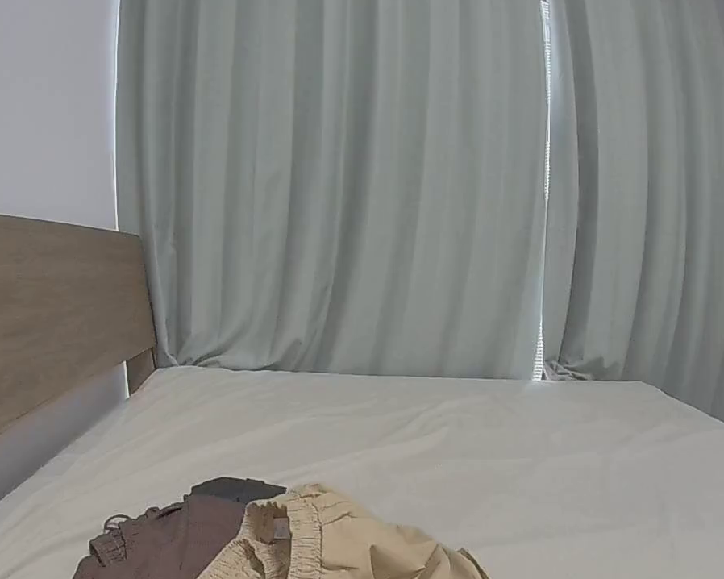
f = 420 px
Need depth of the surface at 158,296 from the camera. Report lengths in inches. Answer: about 52.3 in
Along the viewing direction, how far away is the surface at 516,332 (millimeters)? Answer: about 1568 mm
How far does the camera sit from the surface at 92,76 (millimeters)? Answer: about 1127 mm
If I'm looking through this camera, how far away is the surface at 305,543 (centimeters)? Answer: about 32.9 cm
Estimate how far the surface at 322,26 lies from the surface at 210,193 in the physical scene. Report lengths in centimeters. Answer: about 68.7 cm
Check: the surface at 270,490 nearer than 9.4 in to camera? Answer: no
